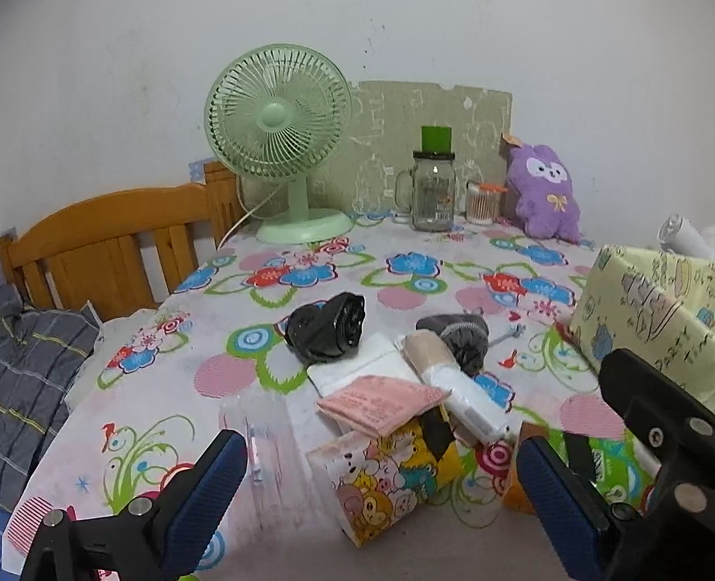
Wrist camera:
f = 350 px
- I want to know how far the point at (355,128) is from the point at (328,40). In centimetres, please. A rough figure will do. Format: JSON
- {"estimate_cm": 20}
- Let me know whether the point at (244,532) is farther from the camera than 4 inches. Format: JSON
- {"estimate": true}
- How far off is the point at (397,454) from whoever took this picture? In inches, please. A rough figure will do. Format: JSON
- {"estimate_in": 6}
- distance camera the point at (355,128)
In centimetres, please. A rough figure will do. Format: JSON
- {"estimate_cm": 66}
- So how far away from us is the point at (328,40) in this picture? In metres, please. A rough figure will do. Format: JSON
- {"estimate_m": 0.57}
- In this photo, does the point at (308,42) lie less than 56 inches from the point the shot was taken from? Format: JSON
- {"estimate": true}
